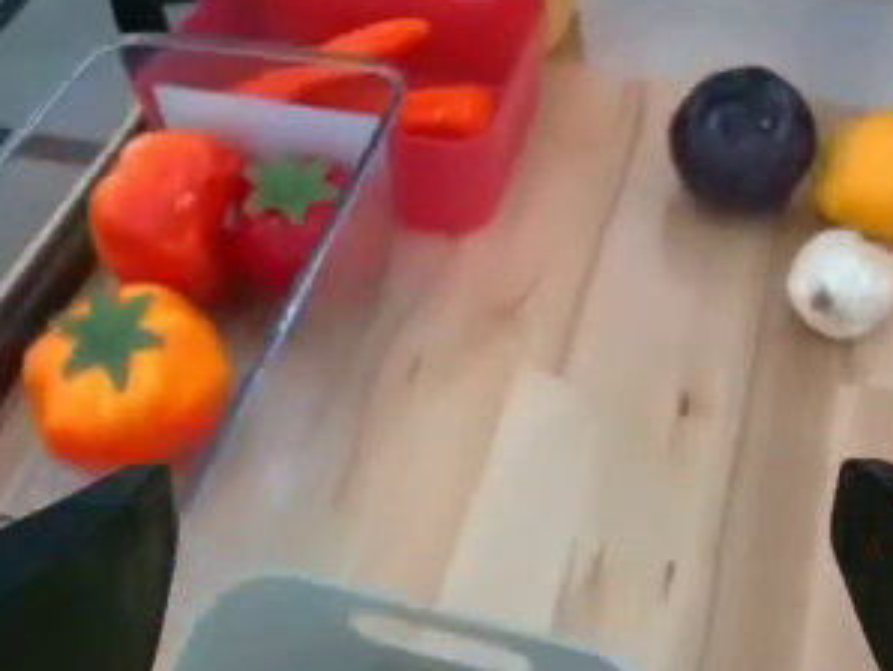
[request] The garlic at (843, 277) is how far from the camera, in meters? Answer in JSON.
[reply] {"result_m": 0.396}
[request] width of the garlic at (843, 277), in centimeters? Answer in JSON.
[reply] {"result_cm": 4.3}
